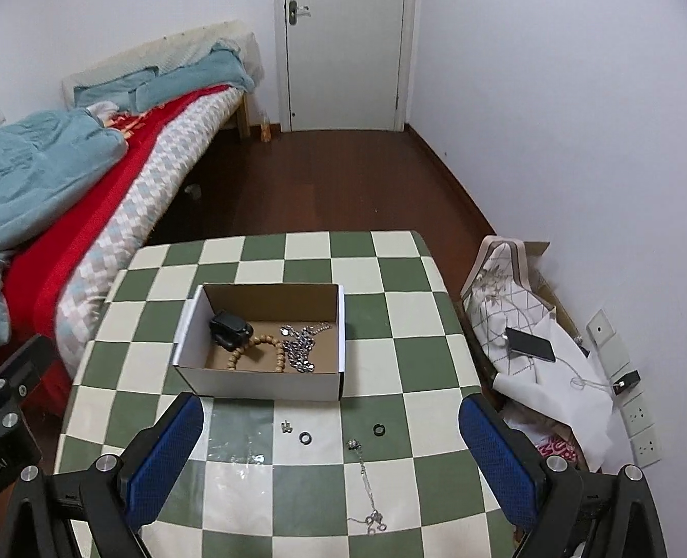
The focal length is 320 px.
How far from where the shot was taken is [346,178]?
5.442ft

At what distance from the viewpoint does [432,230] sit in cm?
135.7

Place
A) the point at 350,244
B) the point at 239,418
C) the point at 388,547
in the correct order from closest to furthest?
the point at 388,547
the point at 239,418
the point at 350,244

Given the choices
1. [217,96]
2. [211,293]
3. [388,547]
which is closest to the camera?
[388,547]

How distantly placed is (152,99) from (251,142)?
81.5 centimetres

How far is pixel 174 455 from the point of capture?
0.076 m

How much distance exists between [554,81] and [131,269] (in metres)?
1.261

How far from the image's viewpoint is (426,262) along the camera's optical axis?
1.718 ft

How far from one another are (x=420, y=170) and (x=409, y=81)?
0.840m

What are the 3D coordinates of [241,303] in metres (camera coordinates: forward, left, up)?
(0.396, 0.132, -0.031)

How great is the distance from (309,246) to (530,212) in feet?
2.870

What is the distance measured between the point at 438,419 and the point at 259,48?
2333 mm

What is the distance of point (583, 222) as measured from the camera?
2.355 feet

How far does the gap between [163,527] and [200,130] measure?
1271 mm

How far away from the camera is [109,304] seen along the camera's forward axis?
43.1 centimetres

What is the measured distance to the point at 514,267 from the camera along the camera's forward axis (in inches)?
32.56

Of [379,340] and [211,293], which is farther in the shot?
[379,340]

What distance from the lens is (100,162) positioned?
66.5cm

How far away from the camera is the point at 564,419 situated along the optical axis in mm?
489

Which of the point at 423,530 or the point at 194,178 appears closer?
the point at 423,530

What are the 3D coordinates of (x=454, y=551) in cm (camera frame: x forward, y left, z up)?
(21.9, -12.0, -27.6)

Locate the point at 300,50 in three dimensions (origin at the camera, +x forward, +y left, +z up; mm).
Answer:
(1757, 273, 1592)

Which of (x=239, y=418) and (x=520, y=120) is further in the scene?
(x=520, y=120)
